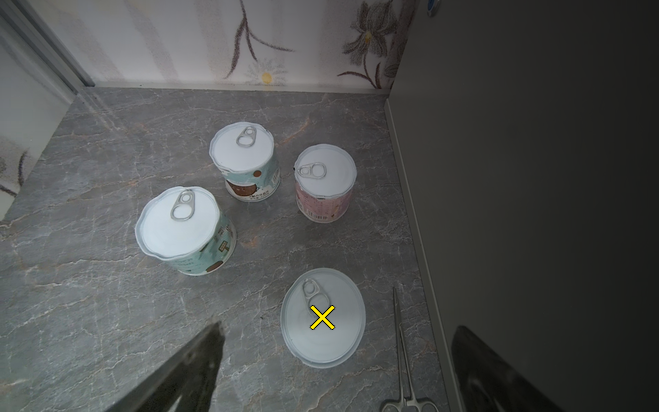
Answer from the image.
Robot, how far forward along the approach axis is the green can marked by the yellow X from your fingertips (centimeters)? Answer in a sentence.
In the pointing direction, the distance still to close between the jaws and the green can marked by the yellow X is 7.8 centimetres.
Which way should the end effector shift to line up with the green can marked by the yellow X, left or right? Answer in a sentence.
To center on the green can marked by the yellow X, the arm must translate left.
